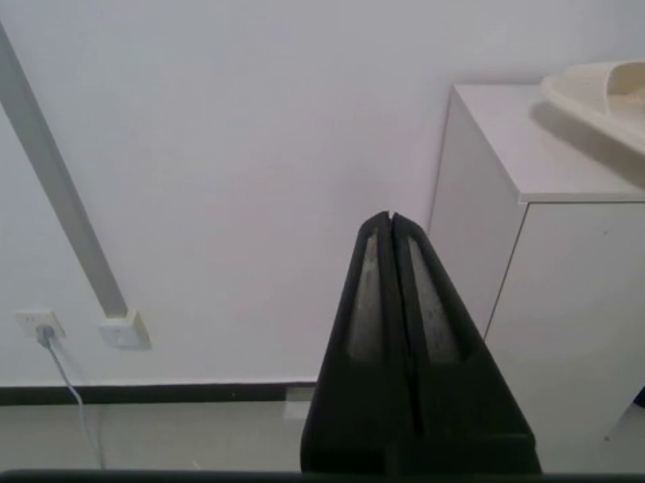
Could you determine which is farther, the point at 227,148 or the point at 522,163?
the point at 227,148

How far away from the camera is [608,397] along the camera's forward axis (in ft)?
1.870

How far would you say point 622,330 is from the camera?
47.0 cm

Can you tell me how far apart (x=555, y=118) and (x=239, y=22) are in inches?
15.05

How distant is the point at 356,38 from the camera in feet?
1.773

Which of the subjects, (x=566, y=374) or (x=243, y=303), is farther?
(x=243, y=303)

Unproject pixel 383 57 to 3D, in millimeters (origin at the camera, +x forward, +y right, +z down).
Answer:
(554, 78, -235)

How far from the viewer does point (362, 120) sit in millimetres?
598

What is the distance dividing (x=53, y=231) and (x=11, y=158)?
4.79 inches

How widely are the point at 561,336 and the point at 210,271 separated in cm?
53.8

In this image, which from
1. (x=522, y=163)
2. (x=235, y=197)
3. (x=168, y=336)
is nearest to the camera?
(x=522, y=163)

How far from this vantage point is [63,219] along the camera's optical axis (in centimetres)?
66.7

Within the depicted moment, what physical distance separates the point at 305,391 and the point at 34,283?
1.764 ft

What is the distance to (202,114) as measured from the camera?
0.594 metres

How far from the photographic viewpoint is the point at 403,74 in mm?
565

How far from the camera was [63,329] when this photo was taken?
32.65 inches

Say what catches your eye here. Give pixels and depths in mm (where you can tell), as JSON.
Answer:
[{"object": "grey cable duct", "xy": [46, 175]}, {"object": "white cabinet", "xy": [599, 297], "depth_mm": 432}, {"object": "plugged cable", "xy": [46, 329]}]

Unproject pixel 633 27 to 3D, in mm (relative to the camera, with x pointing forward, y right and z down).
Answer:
(536, 403, -279)
